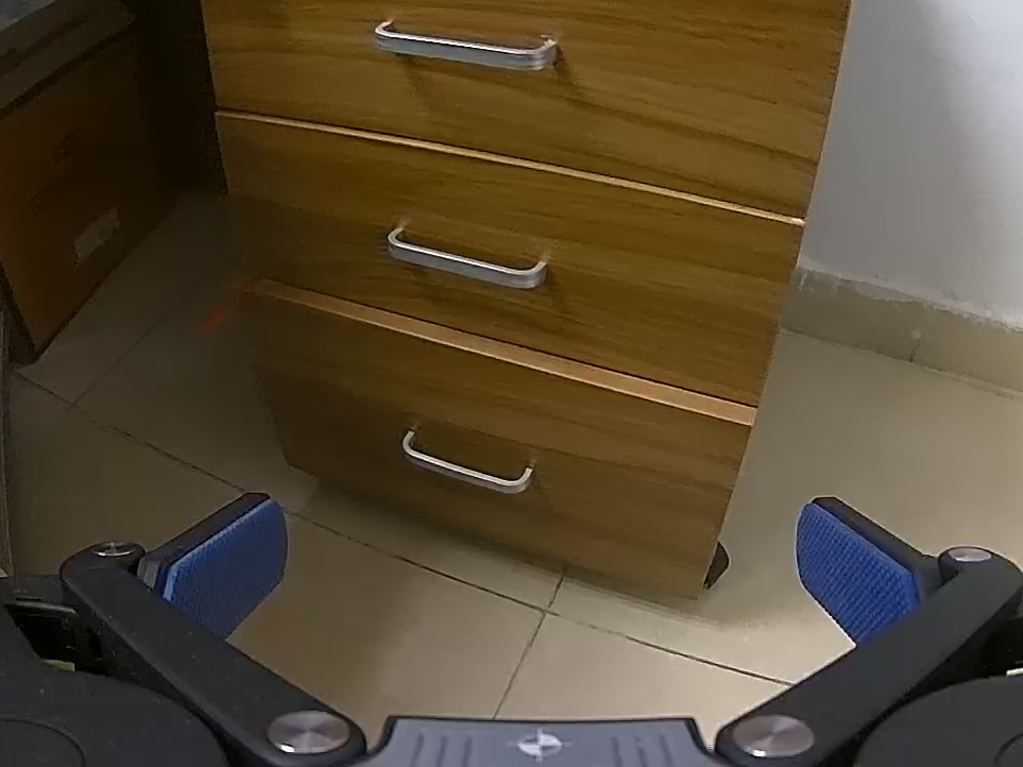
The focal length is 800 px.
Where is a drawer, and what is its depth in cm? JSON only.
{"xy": [691, 61], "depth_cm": 37.6}
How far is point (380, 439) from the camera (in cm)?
62.6
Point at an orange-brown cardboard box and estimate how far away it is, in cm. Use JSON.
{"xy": [41, 123], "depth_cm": 82.9}
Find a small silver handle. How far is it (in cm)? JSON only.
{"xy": [425, 47], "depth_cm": 40.0}
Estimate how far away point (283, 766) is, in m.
0.053
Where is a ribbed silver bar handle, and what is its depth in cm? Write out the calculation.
Pixel: (402, 248)
Opposite edges: (387, 241), (545, 278)
Span in pixels = √((545 - 387)² + (278 - 241)²) = 162 px
True span ≈ 10.3 cm
Depth = focal length × true span / span in pixels = 800 × 10.3 / 162 = 50.9 cm
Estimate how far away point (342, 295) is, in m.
0.562
